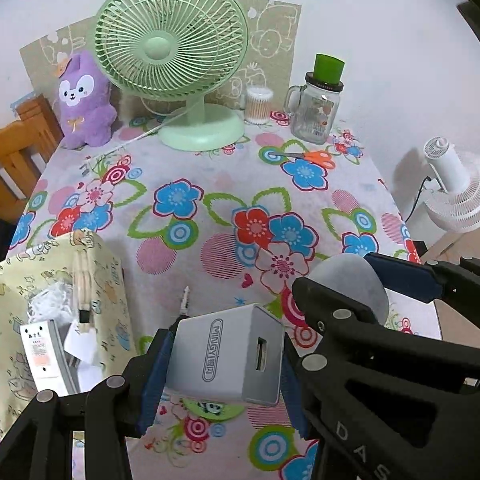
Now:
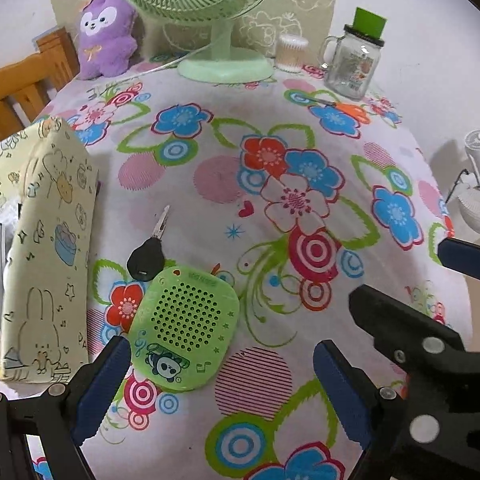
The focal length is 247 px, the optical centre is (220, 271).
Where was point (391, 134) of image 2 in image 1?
[354, 173]
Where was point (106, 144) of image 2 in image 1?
[116, 229]
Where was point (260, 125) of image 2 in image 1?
[244, 196]
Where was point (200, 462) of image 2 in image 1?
[247, 465]
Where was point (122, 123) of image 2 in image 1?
[124, 205]
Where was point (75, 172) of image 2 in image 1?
[111, 273]
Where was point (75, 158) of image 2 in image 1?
[108, 262]
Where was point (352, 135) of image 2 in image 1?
[321, 187]
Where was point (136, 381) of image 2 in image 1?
[191, 419]
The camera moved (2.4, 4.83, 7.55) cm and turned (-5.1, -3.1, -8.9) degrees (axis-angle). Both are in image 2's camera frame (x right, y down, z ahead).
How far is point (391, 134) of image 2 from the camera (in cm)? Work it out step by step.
Match in image 1: (354, 173)
Lens distortion: too large to triangulate
Depth ≈ 28.5 cm
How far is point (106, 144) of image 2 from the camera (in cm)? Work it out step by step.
Match in image 1: (116, 229)
Lens distortion: too large to triangulate
Depth ≈ 25.8 cm
